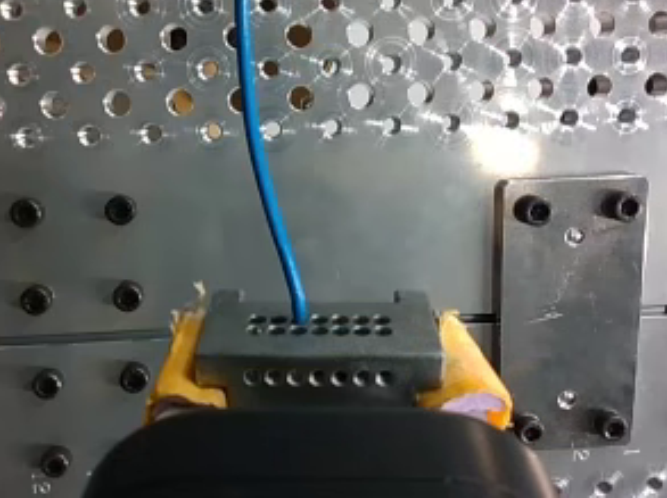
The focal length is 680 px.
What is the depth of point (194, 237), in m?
0.235
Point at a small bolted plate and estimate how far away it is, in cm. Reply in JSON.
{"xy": [567, 258], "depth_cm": 24.0}
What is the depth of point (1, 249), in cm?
23.2
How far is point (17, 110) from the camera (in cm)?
22.3
